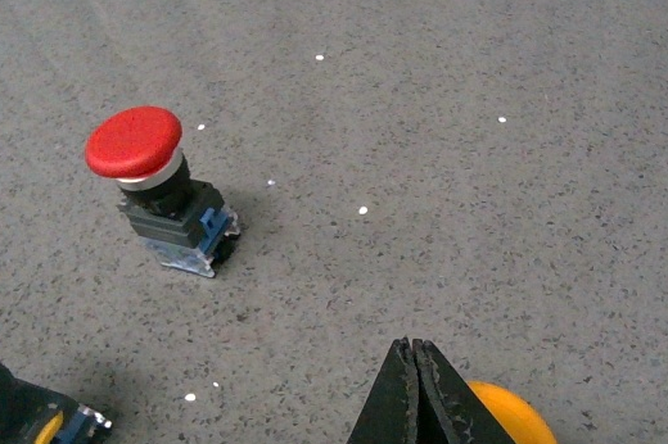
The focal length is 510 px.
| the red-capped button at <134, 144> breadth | 37 mm |
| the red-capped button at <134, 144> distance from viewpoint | 200 mm |
